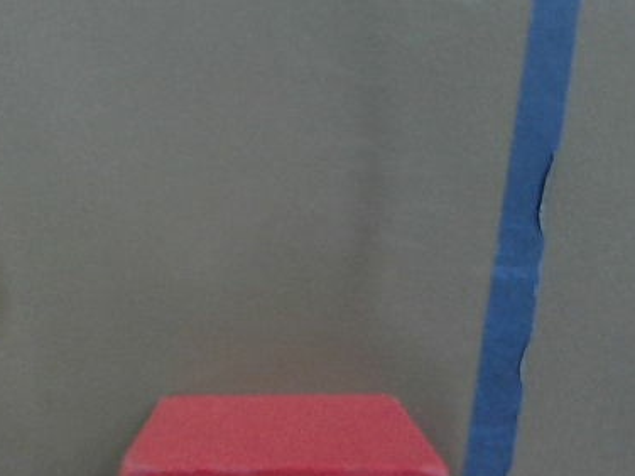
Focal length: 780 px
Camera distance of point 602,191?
7 inches
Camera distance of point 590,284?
7 inches
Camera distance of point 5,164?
6 inches
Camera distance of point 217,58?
6 inches
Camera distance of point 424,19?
7 inches
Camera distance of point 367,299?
7 inches
